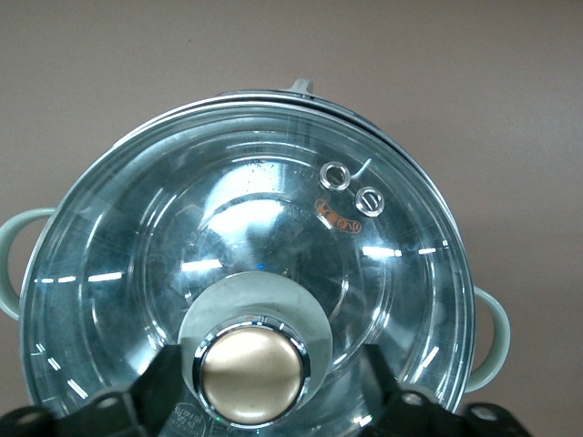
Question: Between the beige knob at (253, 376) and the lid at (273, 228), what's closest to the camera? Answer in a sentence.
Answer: In the comparison between the beige knob at (253, 376) and the lid at (273, 228), the closer to the camera is the beige knob.

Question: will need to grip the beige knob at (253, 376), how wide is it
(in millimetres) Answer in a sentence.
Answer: The estimated width of the beige knob at (253, 376) is 38 millimeters.

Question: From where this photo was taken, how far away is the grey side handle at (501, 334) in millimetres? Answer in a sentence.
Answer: From where the picture was taken, the grey side handle at (501, 334) is about 221 millimeters away.

